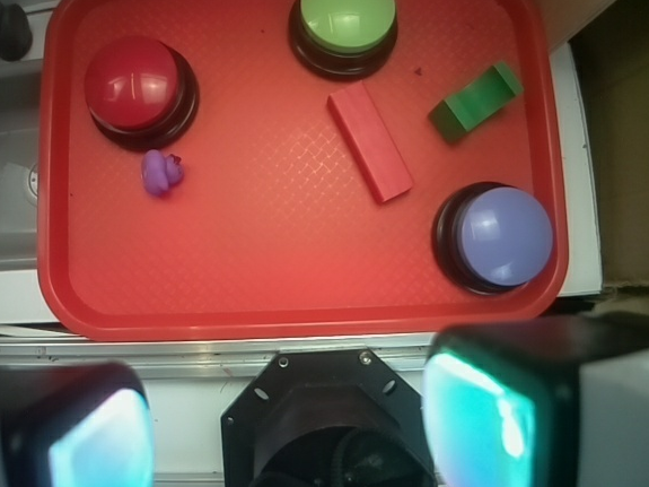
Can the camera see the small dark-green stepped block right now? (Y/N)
Y
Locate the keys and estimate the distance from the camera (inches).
not found
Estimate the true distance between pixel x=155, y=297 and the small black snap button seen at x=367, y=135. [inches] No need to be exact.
no small black snap button in this image
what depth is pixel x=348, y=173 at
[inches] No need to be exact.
12
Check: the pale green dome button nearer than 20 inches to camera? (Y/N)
Y
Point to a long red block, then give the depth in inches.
x=369, y=141, 11 inches
